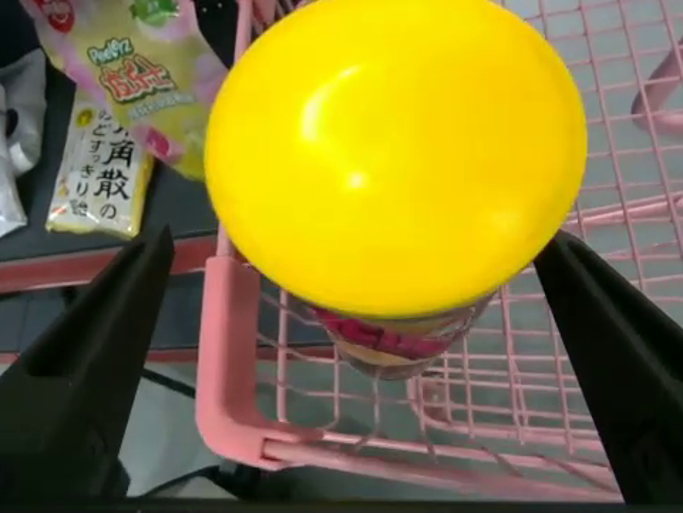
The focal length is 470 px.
Of point <97, 244> and the yellow lid at pixel <396, 148>, the more remote from the camera is point <97, 244>.
The camera's distance to point <4, 211> comes out to 53.3 centimetres.
A straight line from the yellow lid at pixel <396, 148> to point <160, 200> would be 46.5 centimetres long.
